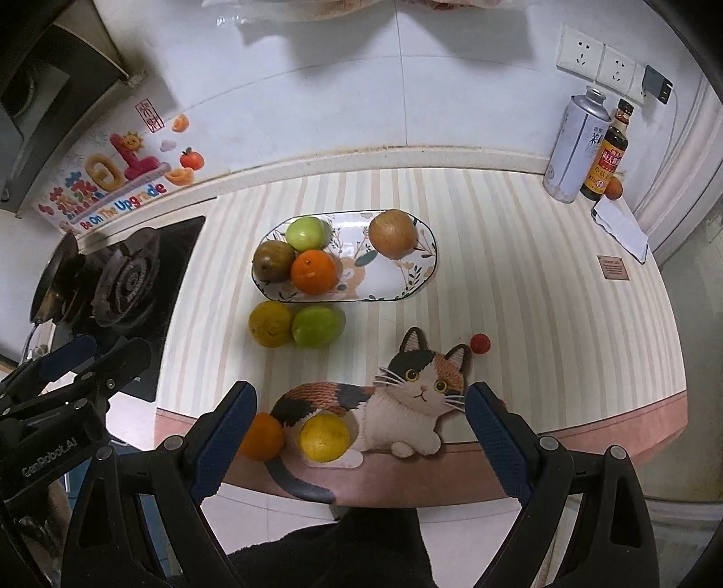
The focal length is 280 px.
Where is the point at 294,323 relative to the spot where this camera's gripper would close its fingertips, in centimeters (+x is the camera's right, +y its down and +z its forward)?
(-8.2, -1.7, 21.5)

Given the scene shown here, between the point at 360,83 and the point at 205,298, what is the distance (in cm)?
45.0

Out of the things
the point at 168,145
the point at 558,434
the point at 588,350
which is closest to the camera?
the point at 558,434

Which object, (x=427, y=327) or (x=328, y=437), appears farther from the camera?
(x=427, y=327)

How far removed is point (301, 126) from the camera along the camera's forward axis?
424 mm

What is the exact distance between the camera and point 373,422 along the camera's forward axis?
12.78 inches

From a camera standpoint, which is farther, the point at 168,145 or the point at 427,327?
the point at 168,145

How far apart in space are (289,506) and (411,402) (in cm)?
101.0

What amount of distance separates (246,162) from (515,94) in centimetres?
53.6

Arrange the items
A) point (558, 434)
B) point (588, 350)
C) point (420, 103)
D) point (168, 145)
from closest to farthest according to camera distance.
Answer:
point (558, 434)
point (588, 350)
point (420, 103)
point (168, 145)

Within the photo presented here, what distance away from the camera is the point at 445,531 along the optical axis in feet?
2.663

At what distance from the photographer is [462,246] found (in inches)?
16.03

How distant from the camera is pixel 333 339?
376 mm

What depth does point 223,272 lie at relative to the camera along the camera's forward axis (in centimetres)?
45.6

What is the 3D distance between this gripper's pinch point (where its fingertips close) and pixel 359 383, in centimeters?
22.7

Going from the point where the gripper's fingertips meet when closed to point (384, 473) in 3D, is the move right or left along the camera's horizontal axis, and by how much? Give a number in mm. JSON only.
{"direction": "right", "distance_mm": 29}

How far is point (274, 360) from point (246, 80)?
1.503 feet

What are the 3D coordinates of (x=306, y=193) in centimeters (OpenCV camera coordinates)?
(-10.3, -22.2, 50.5)

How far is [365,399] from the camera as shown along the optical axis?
1.108 feet

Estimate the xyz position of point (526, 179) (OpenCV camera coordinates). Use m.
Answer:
(0.339, -0.260, 0.452)

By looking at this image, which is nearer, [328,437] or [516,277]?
[328,437]

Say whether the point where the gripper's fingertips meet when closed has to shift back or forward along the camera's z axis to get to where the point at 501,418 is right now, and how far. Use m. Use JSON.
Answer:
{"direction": "back", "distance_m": 0.050}

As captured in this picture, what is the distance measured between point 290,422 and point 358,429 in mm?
90

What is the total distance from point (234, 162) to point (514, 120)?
0.560 meters

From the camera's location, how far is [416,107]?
380 mm

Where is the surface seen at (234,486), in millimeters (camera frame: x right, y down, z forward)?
(-177, 252, 308)

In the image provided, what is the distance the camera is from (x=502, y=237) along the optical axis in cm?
40.4
